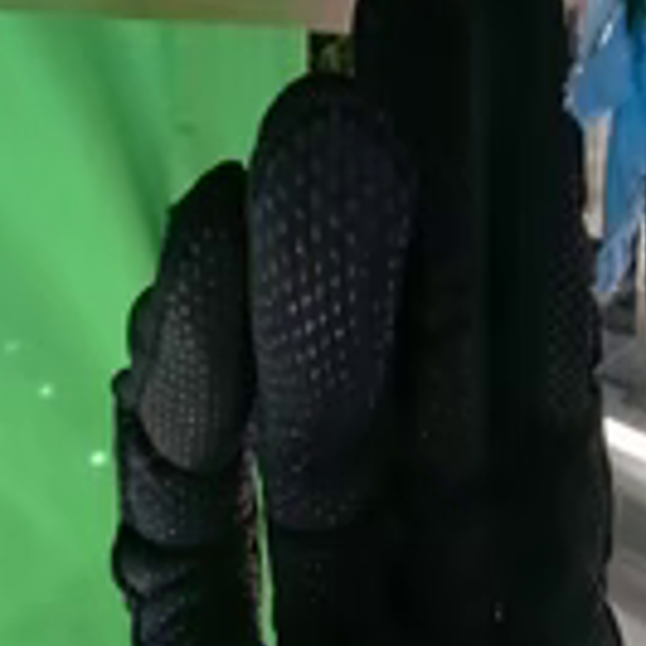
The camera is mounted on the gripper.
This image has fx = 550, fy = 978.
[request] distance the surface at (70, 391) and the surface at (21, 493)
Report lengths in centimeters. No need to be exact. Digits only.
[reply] 14
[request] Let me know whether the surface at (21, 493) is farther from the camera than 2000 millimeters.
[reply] Nope
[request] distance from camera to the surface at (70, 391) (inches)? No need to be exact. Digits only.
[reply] 46
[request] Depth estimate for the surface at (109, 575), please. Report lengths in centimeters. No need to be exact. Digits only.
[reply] 125
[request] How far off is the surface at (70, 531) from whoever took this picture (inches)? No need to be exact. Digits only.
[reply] 47
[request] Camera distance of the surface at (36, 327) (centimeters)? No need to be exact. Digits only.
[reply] 114
